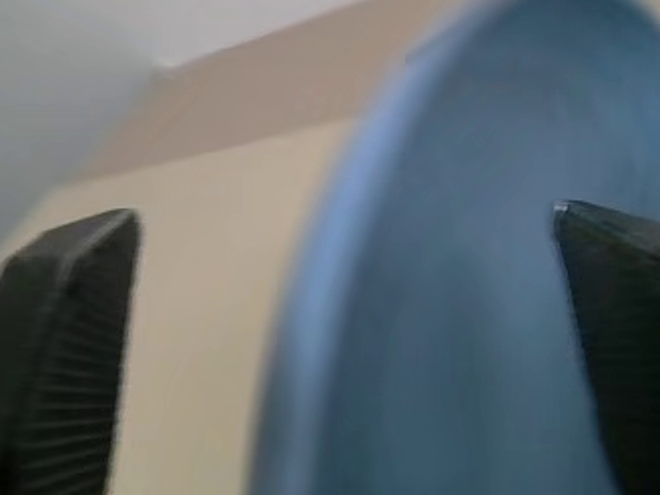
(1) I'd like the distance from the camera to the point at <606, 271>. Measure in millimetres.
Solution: Approx. 92 mm
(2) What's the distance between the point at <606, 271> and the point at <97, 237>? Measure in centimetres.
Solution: Approx. 5.6 cm
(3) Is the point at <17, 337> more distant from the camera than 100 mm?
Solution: No
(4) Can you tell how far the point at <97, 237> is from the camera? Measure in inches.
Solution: Approx. 3.3 in
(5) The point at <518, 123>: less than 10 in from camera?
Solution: Yes
